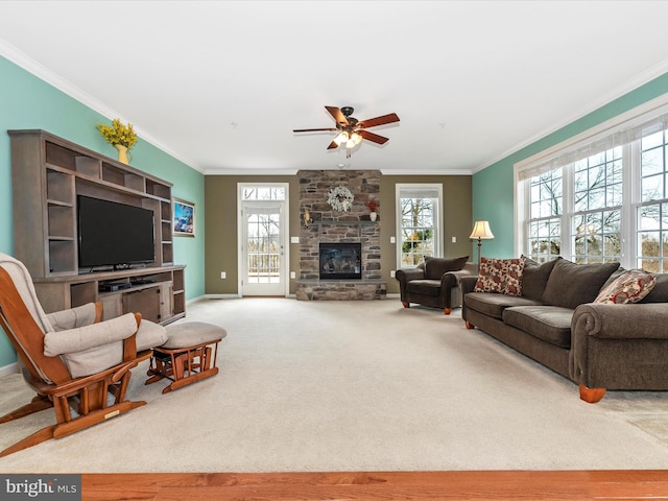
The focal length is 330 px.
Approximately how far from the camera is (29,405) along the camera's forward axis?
1975mm

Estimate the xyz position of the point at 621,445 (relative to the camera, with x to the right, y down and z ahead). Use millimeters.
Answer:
(1427, 966, 1644)

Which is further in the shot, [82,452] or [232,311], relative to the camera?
[232,311]

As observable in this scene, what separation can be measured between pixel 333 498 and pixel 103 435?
4.23 ft

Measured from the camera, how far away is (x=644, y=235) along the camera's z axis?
3258 millimetres

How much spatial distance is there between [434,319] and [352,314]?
1.18 meters

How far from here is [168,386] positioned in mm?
2305

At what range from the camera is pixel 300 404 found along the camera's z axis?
2.10m

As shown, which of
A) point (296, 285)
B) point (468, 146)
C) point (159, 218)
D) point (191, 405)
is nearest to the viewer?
point (191, 405)

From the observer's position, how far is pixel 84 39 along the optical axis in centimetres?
249

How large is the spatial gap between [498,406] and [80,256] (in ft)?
11.8

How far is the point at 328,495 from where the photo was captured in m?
1.32

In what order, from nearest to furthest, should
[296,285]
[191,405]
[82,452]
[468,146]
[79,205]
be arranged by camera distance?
[82,452] → [191,405] → [79,205] → [468,146] → [296,285]

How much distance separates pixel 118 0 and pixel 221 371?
2664 millimetres

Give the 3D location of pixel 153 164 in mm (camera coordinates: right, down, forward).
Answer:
(-2626, -1256, 4828)

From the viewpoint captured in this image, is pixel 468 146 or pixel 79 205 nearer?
pixel 79 205

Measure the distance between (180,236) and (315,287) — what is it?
2.57 m

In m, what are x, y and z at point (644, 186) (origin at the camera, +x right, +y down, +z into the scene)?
(3.05, -0.63, 3.25)

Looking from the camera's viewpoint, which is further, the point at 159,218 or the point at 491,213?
the point at 491,213

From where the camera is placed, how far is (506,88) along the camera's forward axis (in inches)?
130

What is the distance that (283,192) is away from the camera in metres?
6.76

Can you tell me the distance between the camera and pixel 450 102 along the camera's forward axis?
3646 mm

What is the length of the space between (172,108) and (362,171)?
387 centimetres
